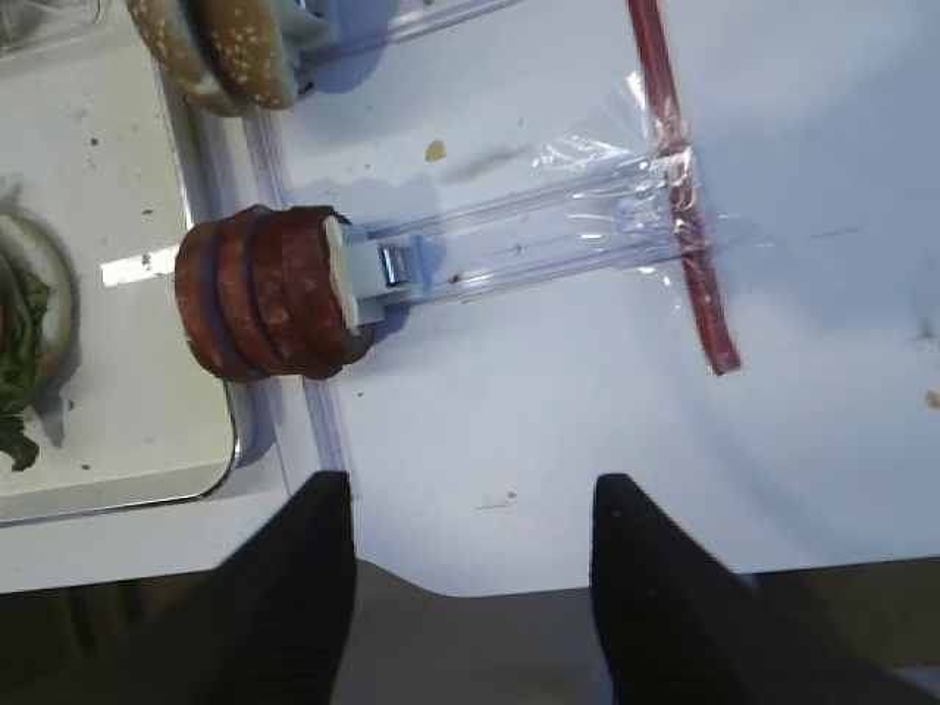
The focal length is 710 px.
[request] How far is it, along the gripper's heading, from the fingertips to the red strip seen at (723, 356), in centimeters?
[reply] 13.9 centimeters
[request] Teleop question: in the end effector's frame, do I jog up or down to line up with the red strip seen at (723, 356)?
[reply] down
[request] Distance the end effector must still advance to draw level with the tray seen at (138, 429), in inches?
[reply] 7.6 inches
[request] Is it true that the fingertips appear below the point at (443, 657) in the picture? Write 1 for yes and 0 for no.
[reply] 0
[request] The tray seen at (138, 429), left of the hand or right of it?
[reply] left
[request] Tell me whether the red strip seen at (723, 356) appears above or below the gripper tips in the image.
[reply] above
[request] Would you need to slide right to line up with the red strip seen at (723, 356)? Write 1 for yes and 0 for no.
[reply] 1
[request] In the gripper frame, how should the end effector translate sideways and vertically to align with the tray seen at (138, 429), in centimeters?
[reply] left: 15.5 centimeters, down: 9.9 centimeters
